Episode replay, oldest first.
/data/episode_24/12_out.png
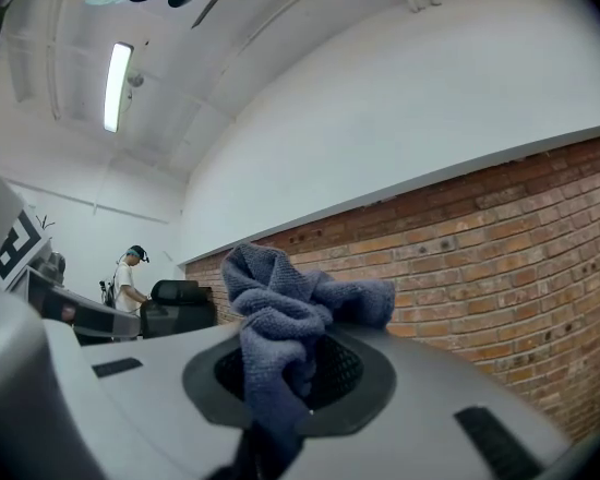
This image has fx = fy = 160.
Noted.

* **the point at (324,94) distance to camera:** 81.3 centimetres
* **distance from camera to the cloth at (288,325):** 6.9 centimetres
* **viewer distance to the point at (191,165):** 252.6 centimetres
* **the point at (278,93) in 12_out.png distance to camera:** 119.2 centimetres
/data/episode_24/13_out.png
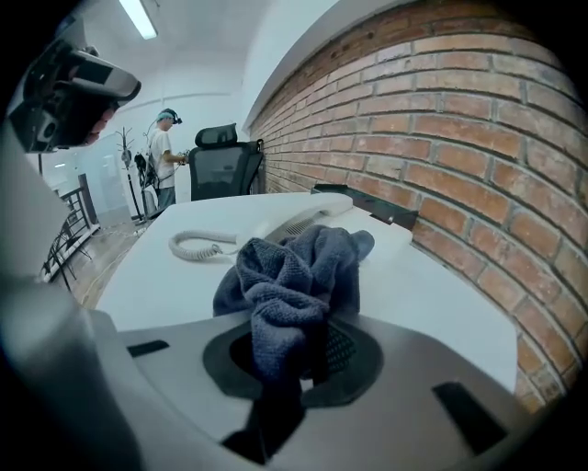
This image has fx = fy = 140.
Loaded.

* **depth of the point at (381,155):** 31.0 centimetres
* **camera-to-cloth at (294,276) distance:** 8.8 centimetres
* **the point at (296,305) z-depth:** 7.9 centimetres
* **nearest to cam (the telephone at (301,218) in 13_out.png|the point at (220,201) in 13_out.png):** the telephone at (301,218) in 13_out.png
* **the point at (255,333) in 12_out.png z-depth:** 6.7 centimetres
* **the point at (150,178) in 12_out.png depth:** 227.5 centimetres
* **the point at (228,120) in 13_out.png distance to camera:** 202.8 centimetres
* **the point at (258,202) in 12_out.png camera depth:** 103.5 centimetres
